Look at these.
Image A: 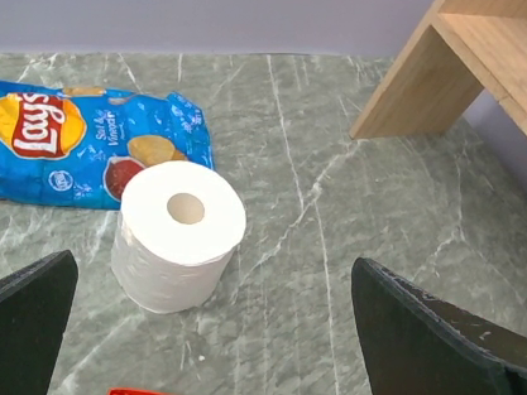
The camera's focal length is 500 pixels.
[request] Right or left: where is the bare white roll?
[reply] left
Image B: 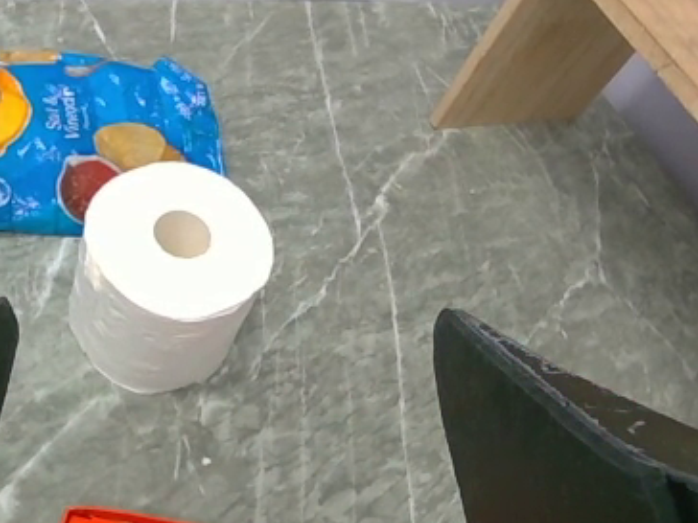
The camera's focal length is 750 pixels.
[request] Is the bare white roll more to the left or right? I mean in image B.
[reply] left
